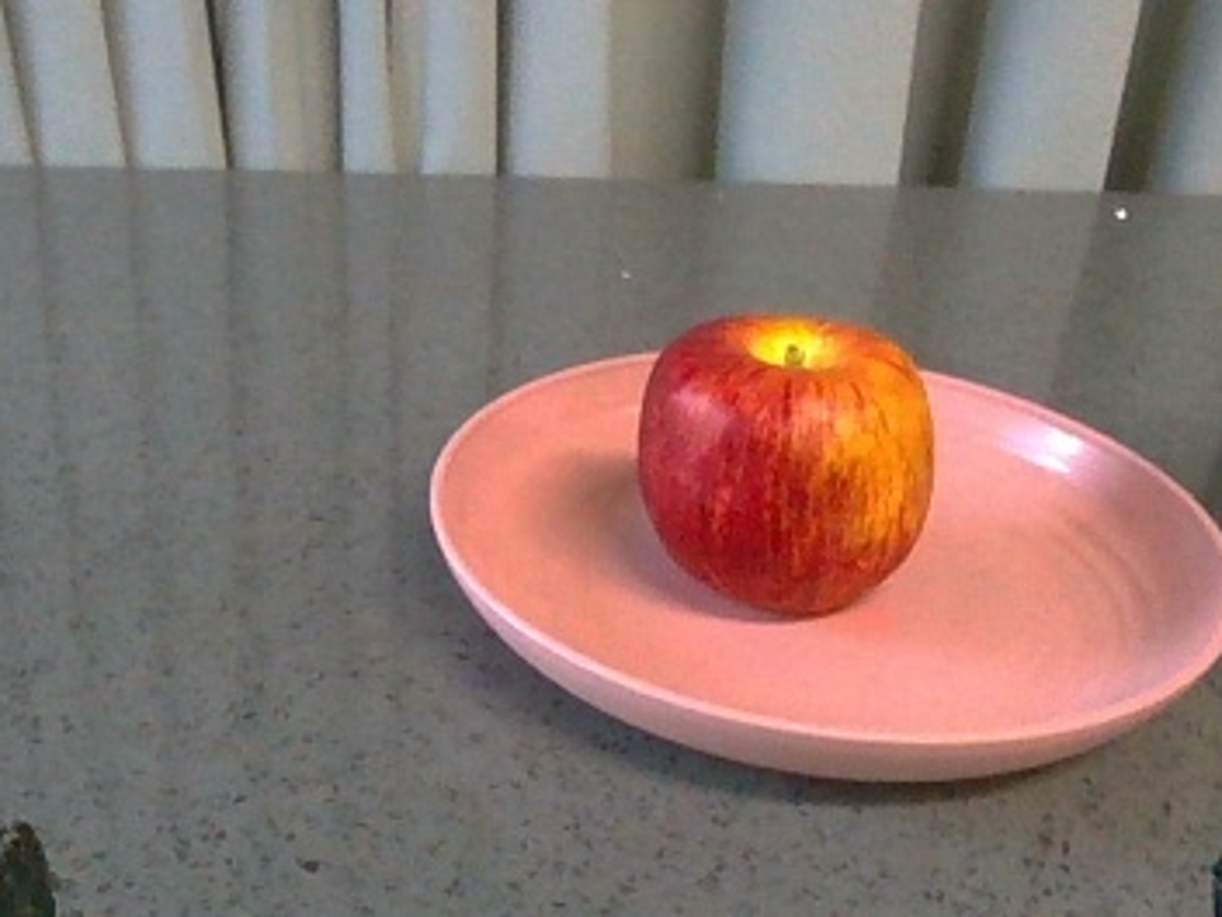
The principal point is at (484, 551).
> Hey, could you tell me where the apple sits relative to the gripper camera? Give me x, y, z in inches, with the axes defined as x right, y forward, z up.
(2.7, 12.2, 0.7)
